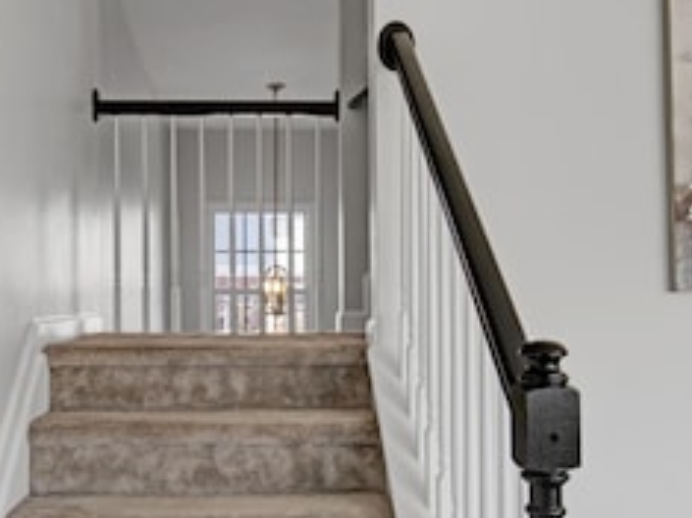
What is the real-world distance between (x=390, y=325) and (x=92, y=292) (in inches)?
55.9

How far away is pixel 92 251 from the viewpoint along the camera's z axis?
11.2 ft

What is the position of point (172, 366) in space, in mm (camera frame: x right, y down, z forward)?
(-490, 301, 2505)

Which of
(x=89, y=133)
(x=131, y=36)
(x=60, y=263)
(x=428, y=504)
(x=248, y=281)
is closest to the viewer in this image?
(x=428, y=504)

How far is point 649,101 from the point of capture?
2743 mm

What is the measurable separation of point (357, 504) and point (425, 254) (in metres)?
0.59

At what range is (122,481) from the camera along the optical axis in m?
2.20

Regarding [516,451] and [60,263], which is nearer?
[516,451]

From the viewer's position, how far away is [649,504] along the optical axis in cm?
268

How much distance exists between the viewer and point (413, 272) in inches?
86.8

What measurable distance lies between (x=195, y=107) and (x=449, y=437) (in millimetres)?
2038

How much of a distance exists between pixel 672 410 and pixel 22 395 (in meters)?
1.80

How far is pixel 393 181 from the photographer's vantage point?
2.56 meters

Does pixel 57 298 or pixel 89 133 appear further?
pixel 89 133

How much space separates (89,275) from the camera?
3.32 meters

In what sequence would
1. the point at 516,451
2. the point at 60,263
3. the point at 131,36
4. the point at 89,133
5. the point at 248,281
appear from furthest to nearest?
the point at 248,281
the point at 131,36
the point at 89,133
the point at 60,263
the point at 516,451

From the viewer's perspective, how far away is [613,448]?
8.76 ft

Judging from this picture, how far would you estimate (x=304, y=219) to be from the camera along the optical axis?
8850 mm

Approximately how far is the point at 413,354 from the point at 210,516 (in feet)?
1.97

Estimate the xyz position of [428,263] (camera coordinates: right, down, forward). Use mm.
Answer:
(175, 13, 2088)

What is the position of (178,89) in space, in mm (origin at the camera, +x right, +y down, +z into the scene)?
(-1363, -1347, 7280)

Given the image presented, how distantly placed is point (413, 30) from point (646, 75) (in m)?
0.67

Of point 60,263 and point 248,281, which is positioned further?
point 248,281
